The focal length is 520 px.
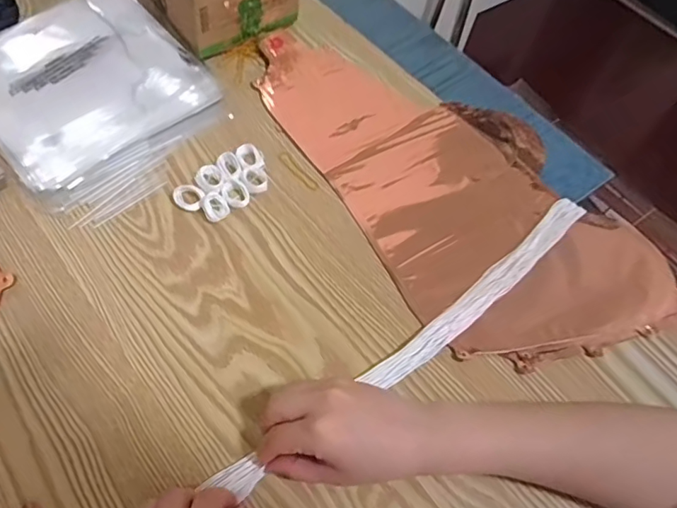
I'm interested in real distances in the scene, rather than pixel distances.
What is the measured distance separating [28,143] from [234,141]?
19.6cm

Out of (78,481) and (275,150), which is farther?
(275,150)

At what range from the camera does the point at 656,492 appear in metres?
0.342

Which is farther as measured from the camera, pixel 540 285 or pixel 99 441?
pixel 540 285

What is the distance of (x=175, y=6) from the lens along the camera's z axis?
0.551 meters

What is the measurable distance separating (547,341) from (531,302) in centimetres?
3.5

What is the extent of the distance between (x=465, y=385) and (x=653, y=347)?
0.163 meters

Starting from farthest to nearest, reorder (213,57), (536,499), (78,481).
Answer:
(213,57), (536,499), (78,481)

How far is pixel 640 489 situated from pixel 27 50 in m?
0.658

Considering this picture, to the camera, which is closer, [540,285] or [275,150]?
[540,285]

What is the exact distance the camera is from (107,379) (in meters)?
0.371

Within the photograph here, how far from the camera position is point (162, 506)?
0.292 m

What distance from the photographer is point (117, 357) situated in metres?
0.382

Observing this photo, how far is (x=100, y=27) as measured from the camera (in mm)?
551

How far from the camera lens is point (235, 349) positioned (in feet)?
1.307

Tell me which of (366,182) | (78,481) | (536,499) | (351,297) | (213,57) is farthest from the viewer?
(213,57)

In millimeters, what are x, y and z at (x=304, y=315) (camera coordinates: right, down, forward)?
(-29, 52, 422)

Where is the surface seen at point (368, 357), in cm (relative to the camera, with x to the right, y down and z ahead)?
(2.3, 8.3, 41.1)

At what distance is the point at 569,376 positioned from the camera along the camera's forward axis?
16.80 inches

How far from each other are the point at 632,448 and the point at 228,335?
287mm

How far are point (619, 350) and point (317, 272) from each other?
252mm

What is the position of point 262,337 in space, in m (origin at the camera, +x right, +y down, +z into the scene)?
(-0.063, 0.067, 0.406)

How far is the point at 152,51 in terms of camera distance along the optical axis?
0.544 metres
